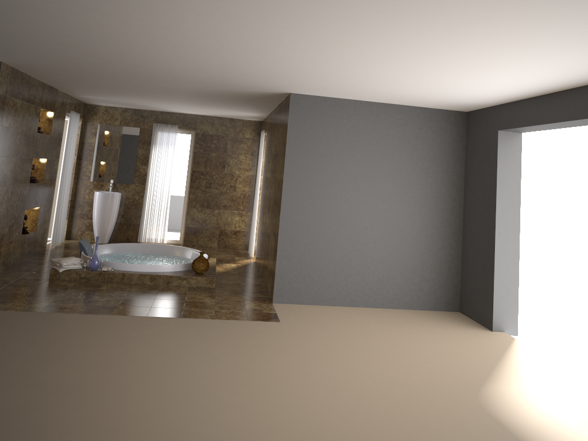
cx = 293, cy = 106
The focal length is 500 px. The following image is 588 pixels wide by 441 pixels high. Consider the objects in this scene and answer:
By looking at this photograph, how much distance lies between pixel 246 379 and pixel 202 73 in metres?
2.99

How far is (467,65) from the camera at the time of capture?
403cm

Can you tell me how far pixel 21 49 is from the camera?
16.0 feet

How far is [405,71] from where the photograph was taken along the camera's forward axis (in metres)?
4.44

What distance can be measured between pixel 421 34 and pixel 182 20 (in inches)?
64.5

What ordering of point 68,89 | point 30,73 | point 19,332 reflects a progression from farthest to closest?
point 68,89
point 30,73
point 19,332

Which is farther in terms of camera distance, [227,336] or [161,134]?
[161,134]

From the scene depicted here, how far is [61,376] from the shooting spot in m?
3.42

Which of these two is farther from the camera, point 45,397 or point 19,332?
point 19,332

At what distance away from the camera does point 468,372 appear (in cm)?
413

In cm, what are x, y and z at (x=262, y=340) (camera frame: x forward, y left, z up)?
(449, 28, -212)

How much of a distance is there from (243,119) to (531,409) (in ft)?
23.2

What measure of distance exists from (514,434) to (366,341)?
1.74 meters

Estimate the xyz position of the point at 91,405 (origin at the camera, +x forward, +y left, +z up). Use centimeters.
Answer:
(305, 125, -184)

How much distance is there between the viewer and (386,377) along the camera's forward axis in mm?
3883

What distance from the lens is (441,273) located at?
6.15 m

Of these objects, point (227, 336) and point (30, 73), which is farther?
point (30, 73)

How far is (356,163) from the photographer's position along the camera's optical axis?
6152mm

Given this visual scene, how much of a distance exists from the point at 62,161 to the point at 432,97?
6.73m

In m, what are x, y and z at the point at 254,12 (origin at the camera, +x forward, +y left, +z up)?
(3.14, 0.25, 0.60)

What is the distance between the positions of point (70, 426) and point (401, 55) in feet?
10.6

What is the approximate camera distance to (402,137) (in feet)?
20.6

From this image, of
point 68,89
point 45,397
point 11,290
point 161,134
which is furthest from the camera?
point 161,134
